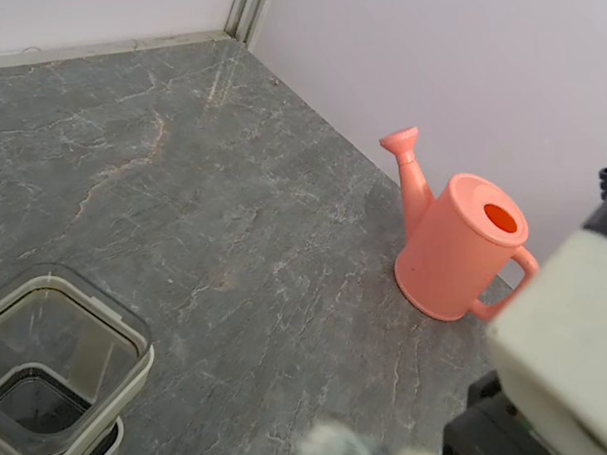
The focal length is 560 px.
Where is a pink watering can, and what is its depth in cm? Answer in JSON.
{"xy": [464, 227], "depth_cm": 53.2}
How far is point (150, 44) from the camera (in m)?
0.710
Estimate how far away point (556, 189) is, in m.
0.704
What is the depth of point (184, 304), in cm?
45.6
